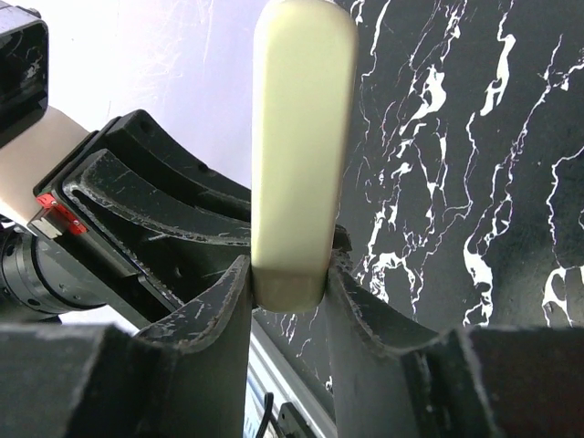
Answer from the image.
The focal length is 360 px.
which nearer pixel (x=560, y=345) or pixel (x=10, y=278): pixel (x=560, y=345)
Distance (pixel (x=10, y=278), pixel (x=121, y=103)): 32.1 cm
closest to lens, pixel (x=331, y=132) or pixel (x=121, y=103): pixel (x=331, y=132)
estimated depth of pixel (x=552, y=189): 20.3 cm
front-most of pixel (x=266, y=57), pixel (x=363, y=161): pixel (x=266, y=57)
